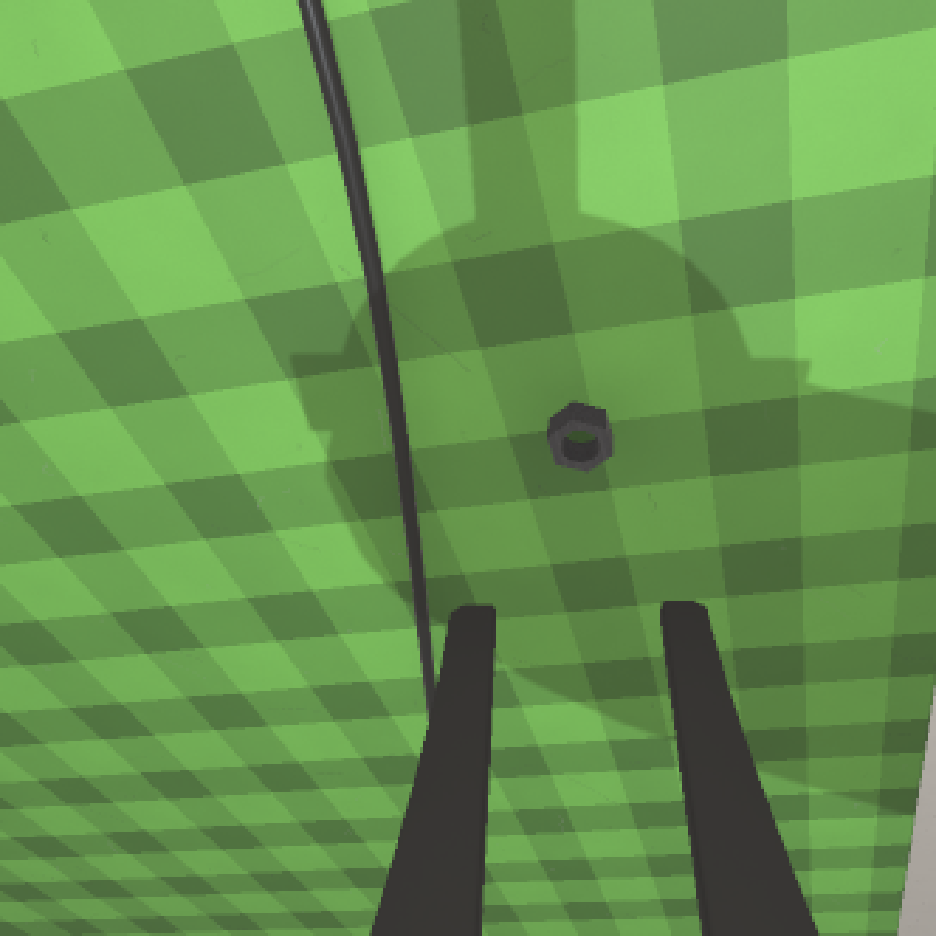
In the direction the gripper is pointing, how far off is the nut at (573, 449)?
A. 6 cm
B. 9 cm
B
In the direction the gripper is pointing, how far off is the surface at (176, 1)?
A. 10 cm
B. 4 cm
C. 6 cm
A
In the direction the gripper is pointing, how far off is the surface at (83, 802)?
A. 7 cm
B. 11 cm
B
Should the end effector go left or right so it's aligned with the surface at (83, 802)?
A. right
B. left
B
